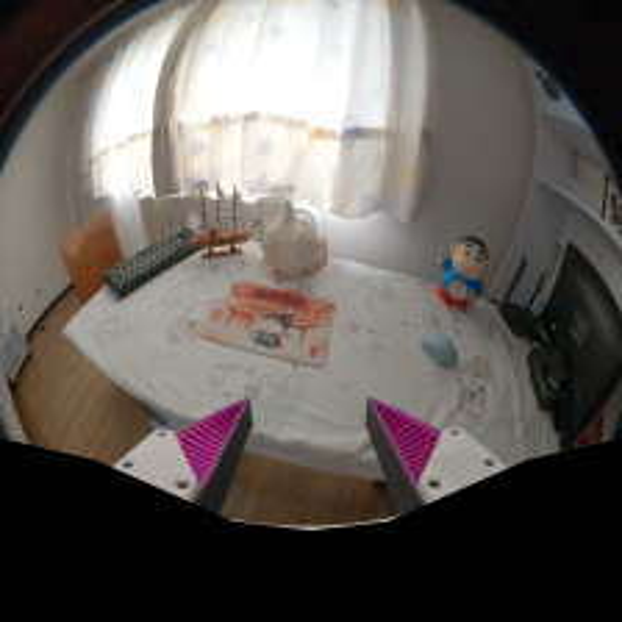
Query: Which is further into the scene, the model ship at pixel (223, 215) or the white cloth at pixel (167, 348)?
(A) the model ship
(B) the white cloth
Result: (A)
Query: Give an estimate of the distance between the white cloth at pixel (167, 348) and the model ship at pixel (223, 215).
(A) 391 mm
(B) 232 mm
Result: (A)
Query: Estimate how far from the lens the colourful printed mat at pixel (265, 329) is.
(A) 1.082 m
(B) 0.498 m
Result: (B)
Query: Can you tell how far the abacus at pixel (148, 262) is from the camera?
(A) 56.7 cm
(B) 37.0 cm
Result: (A)
